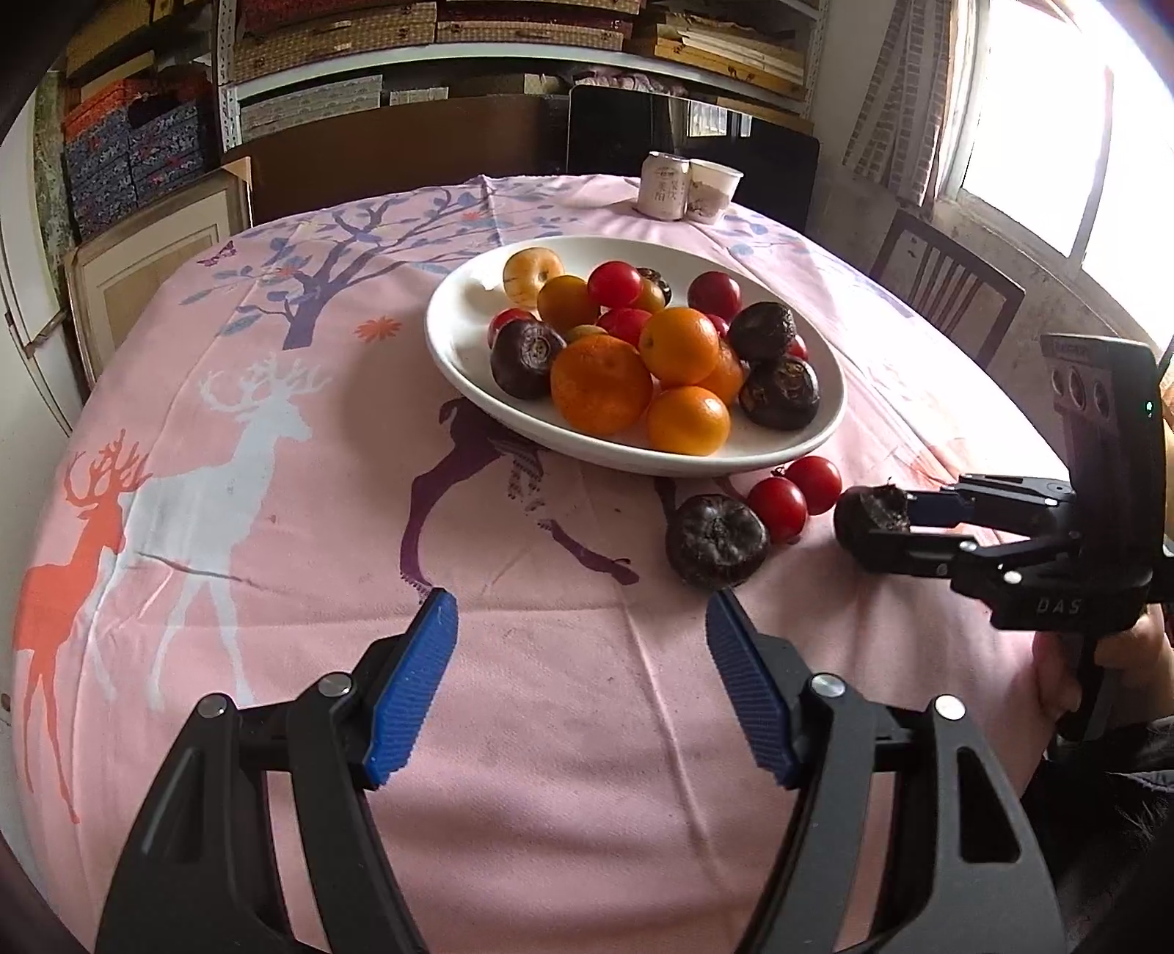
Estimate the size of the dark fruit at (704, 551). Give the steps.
Actual size ≈ 3.8 cm
Edges: (680, 576), (749, 507)
Size in the image = √((749 − 680)² + (576 − 507)²) = 98 px
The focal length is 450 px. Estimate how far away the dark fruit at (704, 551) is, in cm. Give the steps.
Depth = focal length × actual size / size in the image = 450 × 3.8 / 98 = 17.4 cm
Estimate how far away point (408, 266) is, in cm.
34.3
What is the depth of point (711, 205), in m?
0.505
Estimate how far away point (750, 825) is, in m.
0.111
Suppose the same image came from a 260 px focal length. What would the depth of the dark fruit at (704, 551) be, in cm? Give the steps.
Depth = focal length × actual size / size in the image = 260 × 3.8 / 98 = 10.1 cm
